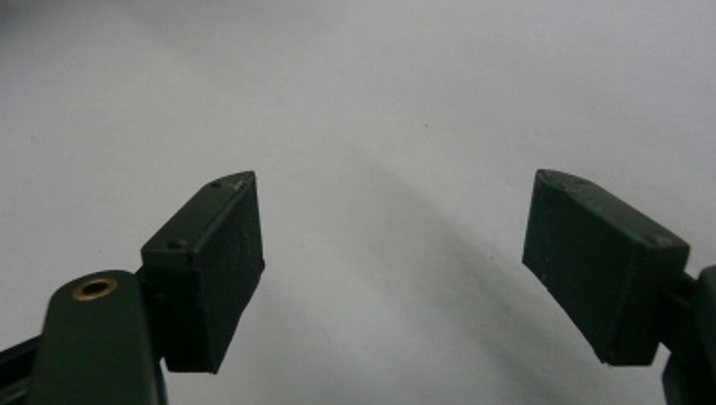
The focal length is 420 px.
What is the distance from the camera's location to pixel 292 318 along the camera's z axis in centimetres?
14.3

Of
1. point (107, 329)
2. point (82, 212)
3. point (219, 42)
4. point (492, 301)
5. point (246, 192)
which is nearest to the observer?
point (107, 329)

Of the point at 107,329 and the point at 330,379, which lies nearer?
the point at 107,329

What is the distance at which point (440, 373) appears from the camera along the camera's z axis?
12.3 centimetres

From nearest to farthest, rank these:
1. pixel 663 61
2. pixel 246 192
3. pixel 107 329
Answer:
1. pixel 107 329
2. pixel 246 192
3. pixel 663 61

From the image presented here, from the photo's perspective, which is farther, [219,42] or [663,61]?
[219,42]

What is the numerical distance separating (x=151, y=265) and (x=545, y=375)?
4.21 inches

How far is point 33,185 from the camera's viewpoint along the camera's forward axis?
0.206 m

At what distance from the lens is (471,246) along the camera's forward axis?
13.8cm

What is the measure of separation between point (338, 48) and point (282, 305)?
12.0 centimetres

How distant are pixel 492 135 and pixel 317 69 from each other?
0.284 feet

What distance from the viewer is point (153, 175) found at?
0.188 metres

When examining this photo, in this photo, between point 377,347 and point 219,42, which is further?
point 219,42

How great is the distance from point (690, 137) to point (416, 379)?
0.397 ft

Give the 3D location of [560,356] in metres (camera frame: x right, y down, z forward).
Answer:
(0.058, 0.044, 0.117)

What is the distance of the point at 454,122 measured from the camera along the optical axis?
0.528 feet

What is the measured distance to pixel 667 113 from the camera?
14.2cm

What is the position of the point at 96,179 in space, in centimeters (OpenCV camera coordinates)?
(-12.3, -1.1, 19.6)

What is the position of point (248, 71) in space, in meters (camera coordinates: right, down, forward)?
(-0.053, -0.064, 0.202)

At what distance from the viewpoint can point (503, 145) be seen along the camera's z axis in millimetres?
152

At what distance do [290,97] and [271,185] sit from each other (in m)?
0.045

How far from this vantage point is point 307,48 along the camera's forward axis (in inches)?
7.83

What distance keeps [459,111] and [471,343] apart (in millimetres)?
88
